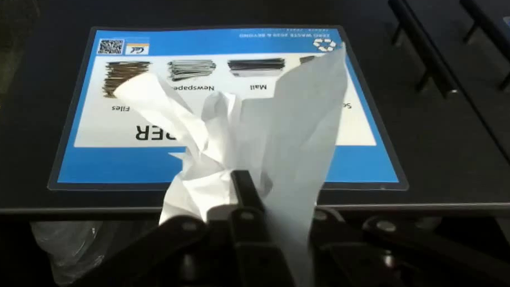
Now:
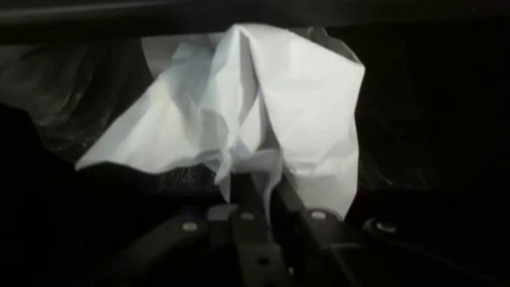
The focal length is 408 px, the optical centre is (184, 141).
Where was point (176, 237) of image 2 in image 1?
on the gripper
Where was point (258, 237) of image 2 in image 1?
on the gripper
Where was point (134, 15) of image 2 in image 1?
[141, 212]
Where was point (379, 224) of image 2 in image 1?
on the gripper
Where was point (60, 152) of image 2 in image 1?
[64, 286]
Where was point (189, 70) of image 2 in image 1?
hidden
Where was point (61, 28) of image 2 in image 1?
[107, 216]
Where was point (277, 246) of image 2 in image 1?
on the gripper
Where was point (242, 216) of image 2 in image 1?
on the gripper
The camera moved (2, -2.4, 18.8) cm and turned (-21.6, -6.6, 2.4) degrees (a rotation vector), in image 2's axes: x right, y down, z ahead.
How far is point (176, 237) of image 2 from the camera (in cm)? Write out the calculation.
Same point in image 1: it moves with the camera, so can't triangulate
Depth by eye ≈ 11.4 cm
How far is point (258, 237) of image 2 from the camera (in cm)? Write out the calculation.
Same point in image 1: it moves with the camera, so can't triangulate
Depth by eye ≈ 11.3 cm
